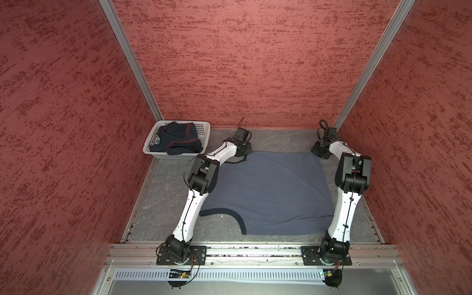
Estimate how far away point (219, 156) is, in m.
0.697
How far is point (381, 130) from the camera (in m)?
0.867
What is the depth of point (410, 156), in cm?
71.4
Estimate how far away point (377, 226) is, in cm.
88.6
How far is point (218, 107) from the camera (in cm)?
113.2
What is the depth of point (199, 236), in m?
0.803
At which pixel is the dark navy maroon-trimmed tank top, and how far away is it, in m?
(173, 138), 1.070 m
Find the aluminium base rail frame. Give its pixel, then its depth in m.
(375, 256), 0.776 m
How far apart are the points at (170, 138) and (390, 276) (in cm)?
122.7
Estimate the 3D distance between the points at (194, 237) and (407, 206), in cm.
90.9
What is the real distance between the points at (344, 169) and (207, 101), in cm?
82.7
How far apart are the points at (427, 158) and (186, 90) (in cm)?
113.3
